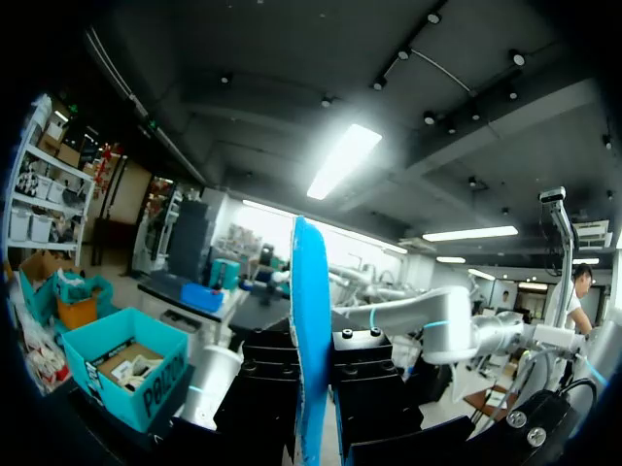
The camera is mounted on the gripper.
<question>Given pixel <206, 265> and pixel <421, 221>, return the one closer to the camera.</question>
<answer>Pixel <206, 265>.</answer>
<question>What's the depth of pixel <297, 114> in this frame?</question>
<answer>About 2.49 meters.</answer>
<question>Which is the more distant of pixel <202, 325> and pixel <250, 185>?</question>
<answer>Pixel <250, 185>.</answer>
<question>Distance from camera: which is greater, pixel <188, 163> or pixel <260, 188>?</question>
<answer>Pixel <260, 188>.</answer>
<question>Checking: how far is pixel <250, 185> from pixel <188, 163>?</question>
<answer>About 2.27 meters.</answer>
